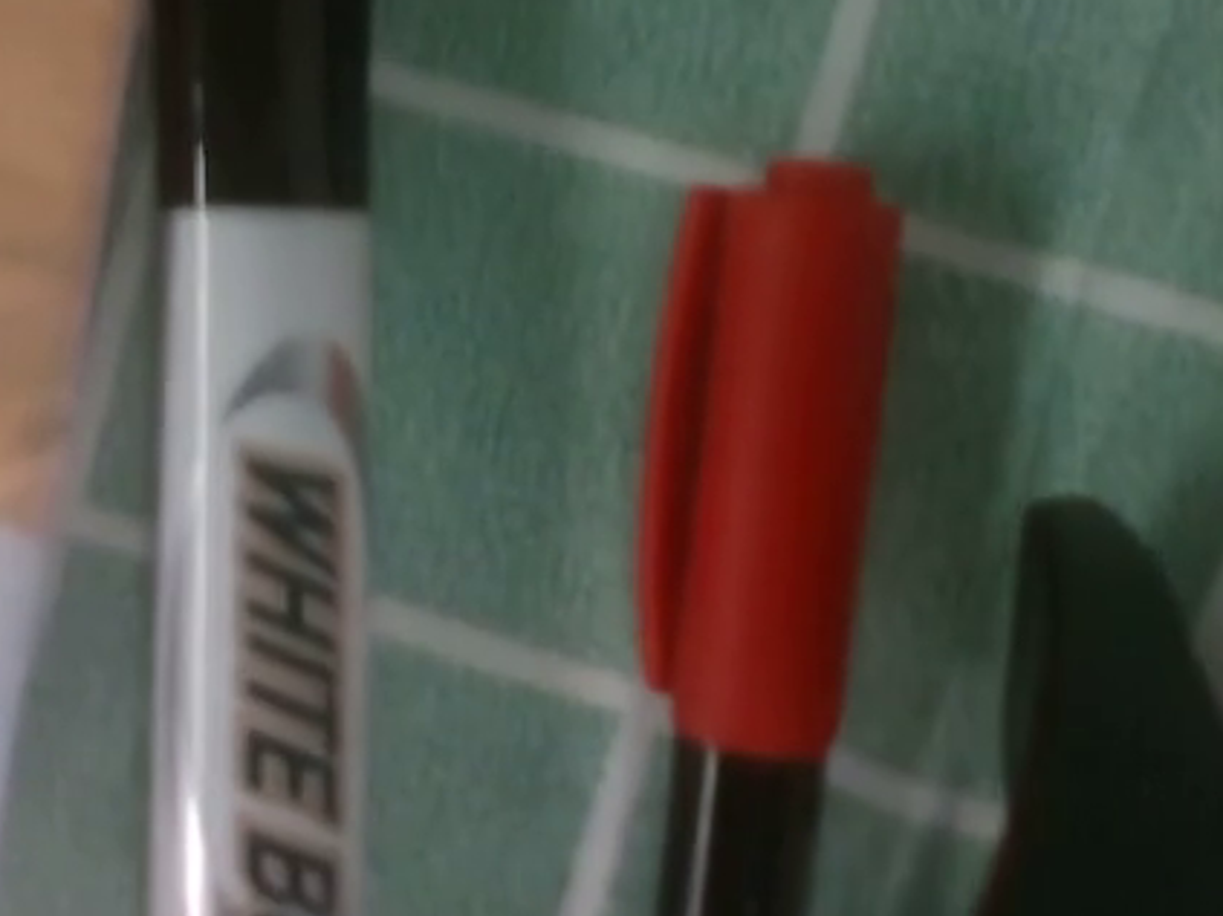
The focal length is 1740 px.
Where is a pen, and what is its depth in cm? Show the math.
Pixel: (784, 267)
Edges: (639, 559), (854, 585)
Apparent size = sqrt((854 - 639)**2 + (585 - 559)**2) = 217 px
Actual size ~ 1.6 cm
Depth = focal length * actual size / apparent size = 1740 * 1.6 / 217 = 12.8 cm
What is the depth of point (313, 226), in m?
0.127
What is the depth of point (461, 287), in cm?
13.5
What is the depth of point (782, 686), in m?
0.125
